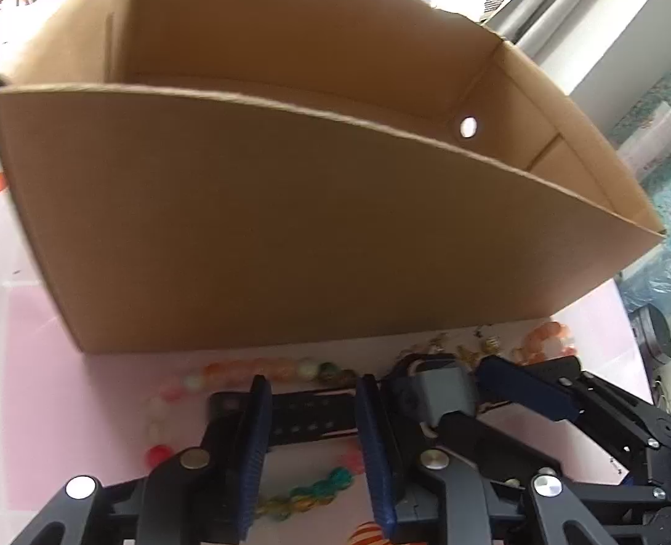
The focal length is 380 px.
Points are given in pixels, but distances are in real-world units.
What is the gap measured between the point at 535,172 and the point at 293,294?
0.779ft

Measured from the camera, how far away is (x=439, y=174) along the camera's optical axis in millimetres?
75

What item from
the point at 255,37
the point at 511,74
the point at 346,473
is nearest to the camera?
the point at 346,473

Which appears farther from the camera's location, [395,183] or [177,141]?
[395,183]

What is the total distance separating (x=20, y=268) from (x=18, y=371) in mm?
48

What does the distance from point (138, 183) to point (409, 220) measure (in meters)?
0.060

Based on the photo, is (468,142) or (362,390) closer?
(362,390)

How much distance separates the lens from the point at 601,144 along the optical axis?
0.208 meters

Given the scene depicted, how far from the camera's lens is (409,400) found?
0.147 meters

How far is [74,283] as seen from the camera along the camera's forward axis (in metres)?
0.079

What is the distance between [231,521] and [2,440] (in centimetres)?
10.4

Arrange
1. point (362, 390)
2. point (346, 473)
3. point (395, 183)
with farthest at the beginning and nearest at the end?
point (346, 473) → point (362, 390) → point (395, 183)

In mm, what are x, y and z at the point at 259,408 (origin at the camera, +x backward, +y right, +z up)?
(-94, -20, -36)

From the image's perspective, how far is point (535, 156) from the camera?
25.7cm

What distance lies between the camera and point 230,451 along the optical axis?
0.077 m

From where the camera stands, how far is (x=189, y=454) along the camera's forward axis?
0.072 m

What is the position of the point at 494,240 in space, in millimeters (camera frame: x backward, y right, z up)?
(-108, 48, 10)

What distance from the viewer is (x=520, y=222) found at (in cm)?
10.1

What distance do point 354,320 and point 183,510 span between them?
0.331ft

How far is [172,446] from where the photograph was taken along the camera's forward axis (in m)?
0.115

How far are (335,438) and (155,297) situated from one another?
90 millimetres

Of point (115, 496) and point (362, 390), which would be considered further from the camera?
point (362, 390)

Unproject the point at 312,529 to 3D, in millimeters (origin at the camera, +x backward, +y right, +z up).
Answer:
(-117, -7, -95)
